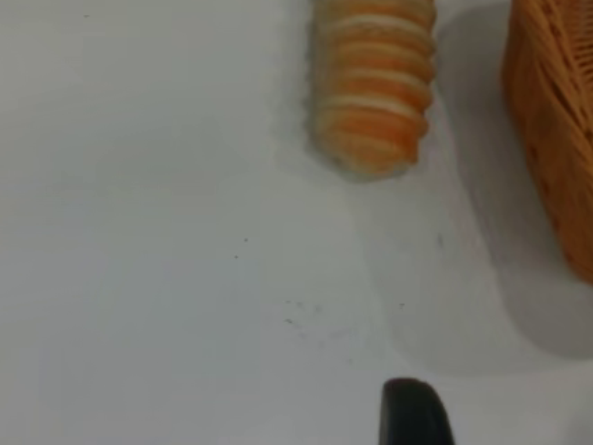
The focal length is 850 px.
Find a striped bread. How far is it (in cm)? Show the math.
Location: (376, 11)
Endpoints: (317, 41), (434, 44)
Apparent size = √((434 − 317)² + (44 − 41)²) = 117 px
True size ≈ 6.1 cm
Distance from the camera = focal length × true size ÷ apparent size = 850 × 6.1 ÷ 117 = 44.3 cm
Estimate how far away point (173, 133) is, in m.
0.44
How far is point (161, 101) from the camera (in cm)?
44.6
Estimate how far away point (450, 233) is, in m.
0.45
